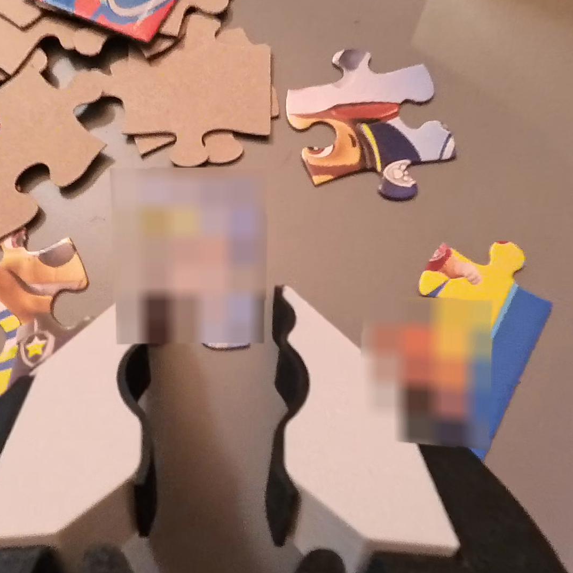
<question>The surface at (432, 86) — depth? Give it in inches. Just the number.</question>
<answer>7.8</answer>
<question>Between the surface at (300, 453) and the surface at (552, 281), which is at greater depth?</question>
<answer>surface at (552, 281)</answer>
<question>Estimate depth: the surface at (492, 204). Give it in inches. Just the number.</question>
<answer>7.4</answer>
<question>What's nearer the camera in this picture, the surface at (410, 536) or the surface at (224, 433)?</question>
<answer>surface at (410, 536)</answer>
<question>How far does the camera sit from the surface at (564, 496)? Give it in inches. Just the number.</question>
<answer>6.1</answer>
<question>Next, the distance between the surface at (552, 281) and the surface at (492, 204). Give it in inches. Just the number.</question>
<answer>1.4</answer>
